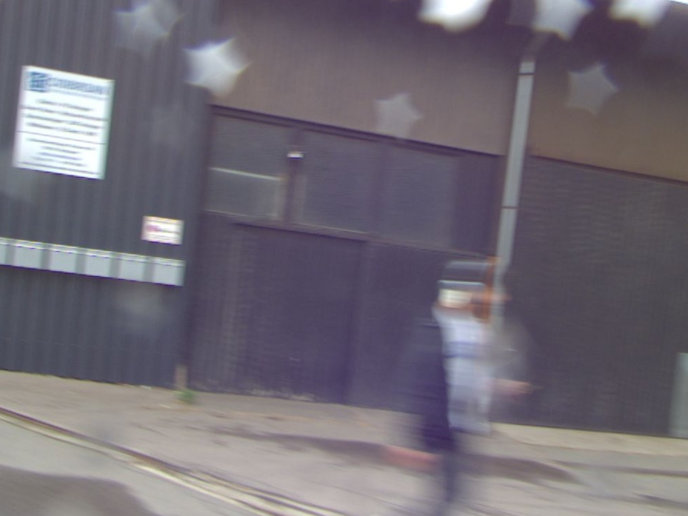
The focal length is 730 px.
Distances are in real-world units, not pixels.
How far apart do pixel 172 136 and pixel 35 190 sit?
5.87 feet

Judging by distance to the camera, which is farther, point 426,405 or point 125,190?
point 125,190

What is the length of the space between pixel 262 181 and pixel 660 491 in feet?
20.4

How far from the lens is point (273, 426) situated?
8453 millimetres

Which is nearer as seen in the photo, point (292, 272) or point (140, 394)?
point (140, 394)

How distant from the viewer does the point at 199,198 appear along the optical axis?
32.2 feet

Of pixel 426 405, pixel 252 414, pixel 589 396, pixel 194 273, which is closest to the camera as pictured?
pixel 426 405

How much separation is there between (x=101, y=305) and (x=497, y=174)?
572cm

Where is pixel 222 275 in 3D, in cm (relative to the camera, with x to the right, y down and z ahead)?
(-163, 23, 992)

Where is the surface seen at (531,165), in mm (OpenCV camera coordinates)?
(2700, -1274, 10576)

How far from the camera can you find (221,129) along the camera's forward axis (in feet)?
32.8

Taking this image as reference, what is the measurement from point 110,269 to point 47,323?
1.04 meters

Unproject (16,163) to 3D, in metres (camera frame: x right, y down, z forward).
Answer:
(-4.03, -1.10, 9.19)

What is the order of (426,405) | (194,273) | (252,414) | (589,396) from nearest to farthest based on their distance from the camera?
(426,405)
(252,414)
(194,273)
(589,396)

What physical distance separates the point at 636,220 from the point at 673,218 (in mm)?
648

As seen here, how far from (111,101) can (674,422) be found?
9.20 meters

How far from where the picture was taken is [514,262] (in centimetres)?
1049

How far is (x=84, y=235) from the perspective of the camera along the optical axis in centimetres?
936

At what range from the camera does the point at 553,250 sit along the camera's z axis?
34.9ft

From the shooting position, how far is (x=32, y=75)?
9.25 m

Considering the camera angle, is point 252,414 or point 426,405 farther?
point 252,414

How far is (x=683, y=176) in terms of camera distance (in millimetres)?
11122

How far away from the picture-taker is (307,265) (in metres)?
10.1
